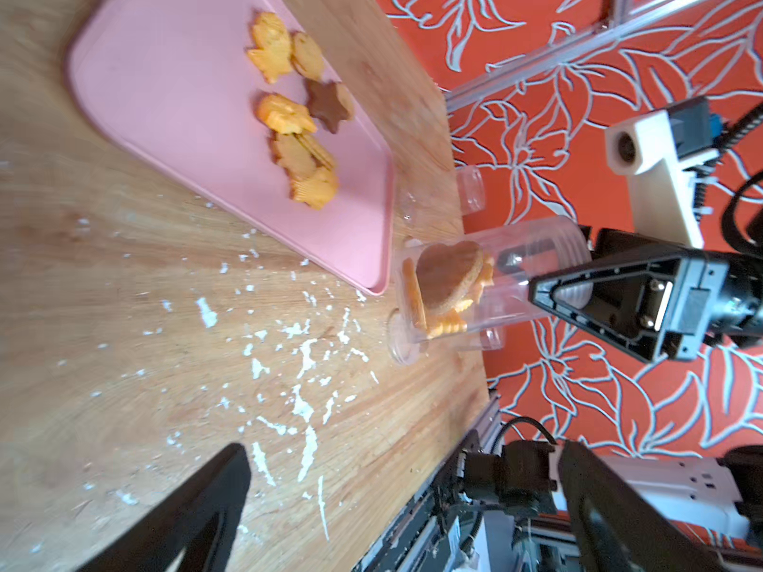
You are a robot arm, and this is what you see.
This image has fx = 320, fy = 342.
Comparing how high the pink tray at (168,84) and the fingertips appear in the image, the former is higher.
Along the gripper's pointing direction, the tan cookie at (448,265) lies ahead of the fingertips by 14.4 centimetres.
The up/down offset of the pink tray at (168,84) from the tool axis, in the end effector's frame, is 9.9 centimetres up.
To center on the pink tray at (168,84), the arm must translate left.
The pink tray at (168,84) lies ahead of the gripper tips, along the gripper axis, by 18.6 centimetres.
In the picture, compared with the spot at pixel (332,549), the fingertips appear higher.
